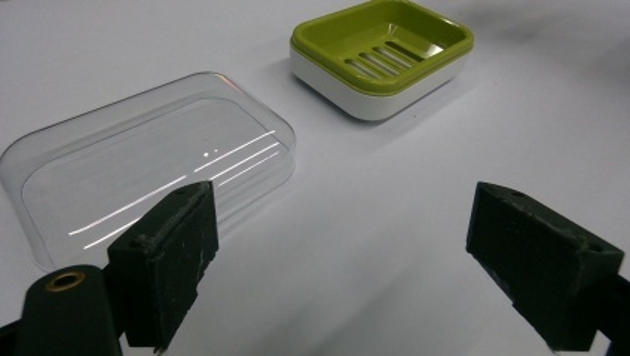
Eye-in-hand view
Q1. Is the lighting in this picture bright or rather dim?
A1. Rather dim and greyish

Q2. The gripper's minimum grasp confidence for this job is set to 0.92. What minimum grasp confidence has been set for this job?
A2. 0.92

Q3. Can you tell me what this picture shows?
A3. A clear plastic tray or lid and a green and white soap dish sit on a pale surface, with two dark gripper fingers in the foreground.

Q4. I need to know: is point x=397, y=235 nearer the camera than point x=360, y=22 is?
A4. Yep

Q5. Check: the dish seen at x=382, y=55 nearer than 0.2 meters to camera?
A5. Nope

